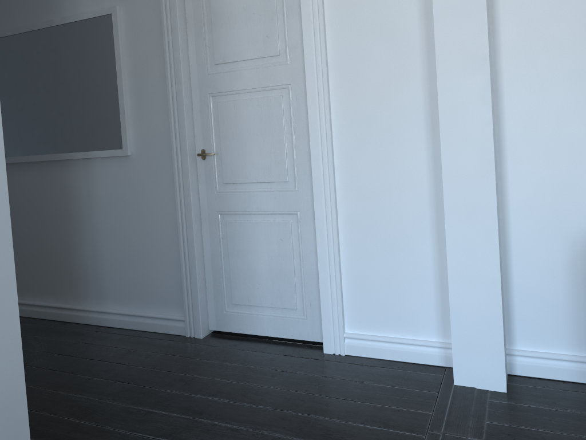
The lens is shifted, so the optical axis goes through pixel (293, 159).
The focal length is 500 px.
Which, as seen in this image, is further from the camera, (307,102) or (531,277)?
(307,102)

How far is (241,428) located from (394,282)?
1.02 metres

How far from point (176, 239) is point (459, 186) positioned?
5.80 feet

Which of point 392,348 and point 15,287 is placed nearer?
point 15,287

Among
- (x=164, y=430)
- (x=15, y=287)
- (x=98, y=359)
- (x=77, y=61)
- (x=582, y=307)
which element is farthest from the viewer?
(x=77, y=61)

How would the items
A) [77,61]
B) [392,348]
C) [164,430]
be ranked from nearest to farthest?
1. [164,430]
2. [392,348]
3. [77,61]

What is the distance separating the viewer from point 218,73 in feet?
9.93

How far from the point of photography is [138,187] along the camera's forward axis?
3.26 metres

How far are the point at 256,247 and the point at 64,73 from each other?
179 centimetres

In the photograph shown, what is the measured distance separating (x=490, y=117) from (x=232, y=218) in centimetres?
159

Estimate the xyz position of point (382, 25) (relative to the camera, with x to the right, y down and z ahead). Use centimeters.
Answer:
(45, -68, 255)

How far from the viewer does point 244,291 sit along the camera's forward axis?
120 inches

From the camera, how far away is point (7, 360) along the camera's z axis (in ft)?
5.48

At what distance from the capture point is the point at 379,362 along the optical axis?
8.56ft

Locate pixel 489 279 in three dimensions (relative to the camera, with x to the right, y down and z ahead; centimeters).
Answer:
(87, 53, 223)

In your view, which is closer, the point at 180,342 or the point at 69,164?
the point at 180,342

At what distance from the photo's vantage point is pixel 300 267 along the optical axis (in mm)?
2881

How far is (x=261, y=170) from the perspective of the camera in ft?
9.65

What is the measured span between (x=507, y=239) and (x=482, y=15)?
1034 millimetres

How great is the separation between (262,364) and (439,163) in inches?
55.0

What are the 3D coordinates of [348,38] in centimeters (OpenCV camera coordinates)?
(29, -63, 263)

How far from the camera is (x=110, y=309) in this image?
3419 millimetres

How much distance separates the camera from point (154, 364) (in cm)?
277
